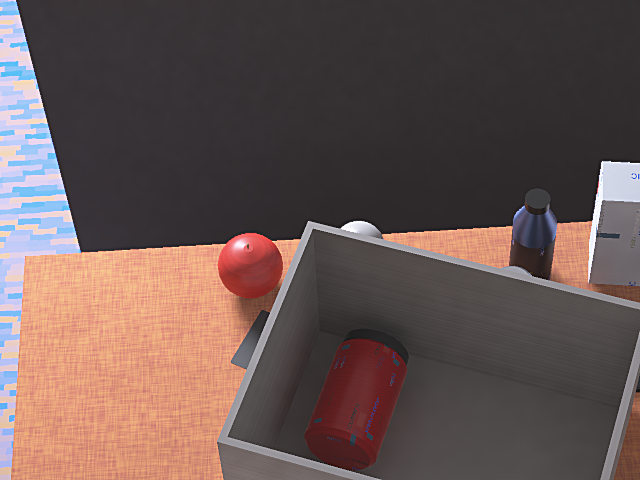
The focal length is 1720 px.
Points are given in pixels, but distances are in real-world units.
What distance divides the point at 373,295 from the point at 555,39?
2.016 ft

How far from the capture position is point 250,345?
2127 mm

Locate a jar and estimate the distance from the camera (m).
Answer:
(357, 400), 1.972 m

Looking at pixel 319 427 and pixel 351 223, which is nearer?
pixel 319 427

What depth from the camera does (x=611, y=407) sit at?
6.740 ft

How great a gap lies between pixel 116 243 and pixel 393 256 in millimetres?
945

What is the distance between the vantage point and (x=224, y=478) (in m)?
1.865

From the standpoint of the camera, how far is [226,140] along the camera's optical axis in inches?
102.28

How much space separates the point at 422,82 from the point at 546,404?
2.080ft

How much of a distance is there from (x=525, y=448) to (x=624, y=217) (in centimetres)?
29.9

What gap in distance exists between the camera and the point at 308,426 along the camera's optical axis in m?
1.983

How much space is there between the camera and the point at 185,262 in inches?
86.80

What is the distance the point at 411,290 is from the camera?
1993 millimetres

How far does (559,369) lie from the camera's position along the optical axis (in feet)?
6.643

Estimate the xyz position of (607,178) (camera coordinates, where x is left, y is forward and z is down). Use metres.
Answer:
(-0.342, 2.041, -0.073)

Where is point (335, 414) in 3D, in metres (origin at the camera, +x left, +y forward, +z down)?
(-0.018, 1.963, 0.199)
